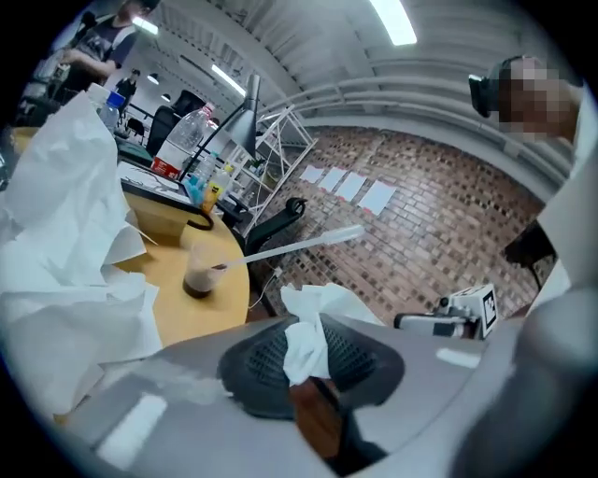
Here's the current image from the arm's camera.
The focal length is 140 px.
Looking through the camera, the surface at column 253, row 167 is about 5.8 ft away.
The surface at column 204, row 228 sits 1.3 ft from the camera.
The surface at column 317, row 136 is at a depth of 6.2 ft.
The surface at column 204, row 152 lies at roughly 10.6 ft from the camera.
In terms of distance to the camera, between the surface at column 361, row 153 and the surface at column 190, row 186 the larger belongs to the surface at column 361, row 153.
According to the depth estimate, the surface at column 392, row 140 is 3.8 ft from the camera.
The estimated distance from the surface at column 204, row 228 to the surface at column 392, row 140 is 5.9 ft.
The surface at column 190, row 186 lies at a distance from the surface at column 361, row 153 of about 5.2 ft.
